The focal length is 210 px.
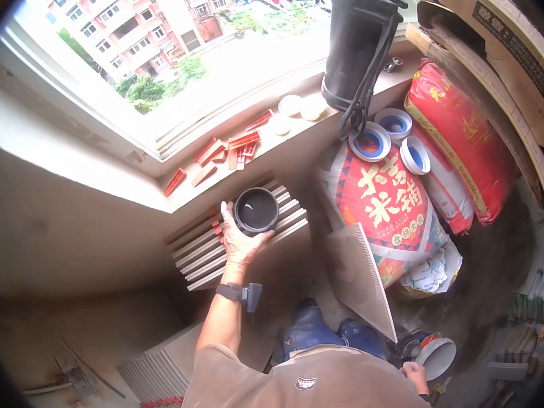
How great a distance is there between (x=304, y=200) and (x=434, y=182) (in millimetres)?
541

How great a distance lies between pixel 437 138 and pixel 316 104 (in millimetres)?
395

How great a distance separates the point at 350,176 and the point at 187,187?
1.446 ft

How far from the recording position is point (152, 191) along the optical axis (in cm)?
42.4

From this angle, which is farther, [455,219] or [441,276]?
[441,276]

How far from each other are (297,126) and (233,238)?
300 mm

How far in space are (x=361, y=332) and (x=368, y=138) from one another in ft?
2.460

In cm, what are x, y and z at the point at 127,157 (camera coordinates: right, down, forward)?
(-30.1, -9.5, 35.5)

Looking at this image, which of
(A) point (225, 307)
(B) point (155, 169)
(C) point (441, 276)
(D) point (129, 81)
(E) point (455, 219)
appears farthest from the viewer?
(D) point (129, 81)

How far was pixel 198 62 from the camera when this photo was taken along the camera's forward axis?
6388mm

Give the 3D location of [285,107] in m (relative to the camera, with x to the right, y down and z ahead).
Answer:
(0.031, -0.233, 0.471)

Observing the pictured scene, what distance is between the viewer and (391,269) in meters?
0.560

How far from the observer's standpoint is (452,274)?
59.4 centimetres

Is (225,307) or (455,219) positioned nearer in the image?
(225,307)

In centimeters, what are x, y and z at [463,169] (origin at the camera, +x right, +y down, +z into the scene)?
(56.2, -10.0, 41.7)

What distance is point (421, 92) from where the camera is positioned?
0.429 meters

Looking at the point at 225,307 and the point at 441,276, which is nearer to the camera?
the point at 225,307

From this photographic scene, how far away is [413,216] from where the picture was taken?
0.535 m

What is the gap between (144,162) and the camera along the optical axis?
398 mm

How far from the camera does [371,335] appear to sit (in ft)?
2.162

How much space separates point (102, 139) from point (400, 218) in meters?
0.753

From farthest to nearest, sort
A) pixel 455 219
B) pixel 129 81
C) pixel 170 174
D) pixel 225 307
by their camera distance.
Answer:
pixel 129 81
pixel 455 219
pixel 170 174
pixel 225 307

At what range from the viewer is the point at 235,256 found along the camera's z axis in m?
0.458
